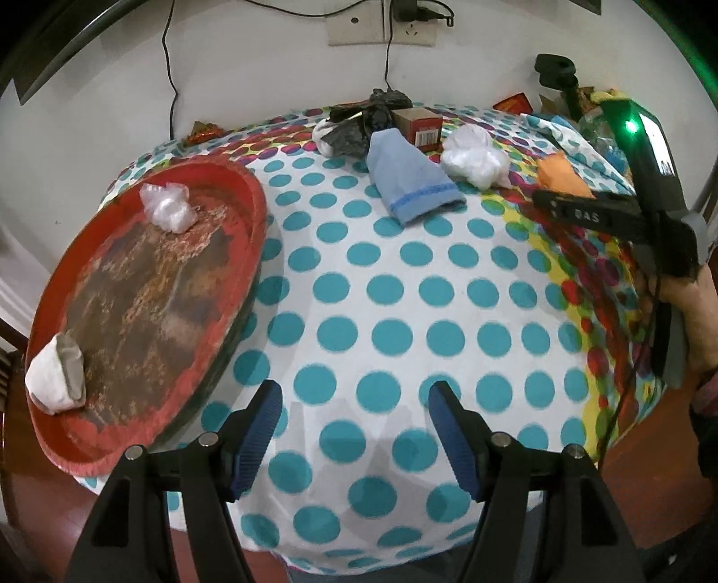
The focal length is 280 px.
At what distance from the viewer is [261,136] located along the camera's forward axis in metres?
0.32

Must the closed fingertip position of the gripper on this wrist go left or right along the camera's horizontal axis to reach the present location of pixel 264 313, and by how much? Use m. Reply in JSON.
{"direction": "left", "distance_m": 0.059}

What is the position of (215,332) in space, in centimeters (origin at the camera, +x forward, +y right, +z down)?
(12.6, -7.0, 1.2)

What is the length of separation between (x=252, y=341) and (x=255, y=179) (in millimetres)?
129

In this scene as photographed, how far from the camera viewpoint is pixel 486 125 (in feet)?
1.05

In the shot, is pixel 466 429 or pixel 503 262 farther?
pixel 503 262

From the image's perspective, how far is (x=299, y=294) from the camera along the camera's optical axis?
0.18 m

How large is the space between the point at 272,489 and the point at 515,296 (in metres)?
0.20

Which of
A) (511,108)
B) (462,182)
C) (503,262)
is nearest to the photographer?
(503,262)

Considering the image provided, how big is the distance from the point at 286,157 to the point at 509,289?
10.60 inches

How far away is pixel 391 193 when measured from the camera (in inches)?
7.96

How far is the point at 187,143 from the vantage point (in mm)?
336

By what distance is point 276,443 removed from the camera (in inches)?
5.25

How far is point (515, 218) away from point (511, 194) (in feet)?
0.13

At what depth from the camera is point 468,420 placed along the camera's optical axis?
82mm

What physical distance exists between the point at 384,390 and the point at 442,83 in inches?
18.99

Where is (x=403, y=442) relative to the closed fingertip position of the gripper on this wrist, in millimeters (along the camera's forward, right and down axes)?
(0, 26, 35)

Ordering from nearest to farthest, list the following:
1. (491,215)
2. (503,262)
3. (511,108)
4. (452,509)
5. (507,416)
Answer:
(452,509) → (507,416) → (503,262) → (491,215) → (511,108)

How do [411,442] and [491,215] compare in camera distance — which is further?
[491,215]

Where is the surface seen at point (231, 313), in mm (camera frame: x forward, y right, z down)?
(131, -63, 2)

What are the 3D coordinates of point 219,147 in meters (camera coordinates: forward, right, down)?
(0.321, -0.200, -0.240)

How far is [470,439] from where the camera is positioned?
73 mm

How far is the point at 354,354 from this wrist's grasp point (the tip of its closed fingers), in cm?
2.8

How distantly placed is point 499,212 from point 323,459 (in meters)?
0.24

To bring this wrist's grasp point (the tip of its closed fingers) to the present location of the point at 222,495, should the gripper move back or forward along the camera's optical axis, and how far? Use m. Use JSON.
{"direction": "back", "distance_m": 0.075}

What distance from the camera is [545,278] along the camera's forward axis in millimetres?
176

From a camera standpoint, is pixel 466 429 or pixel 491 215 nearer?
pixel 466 429
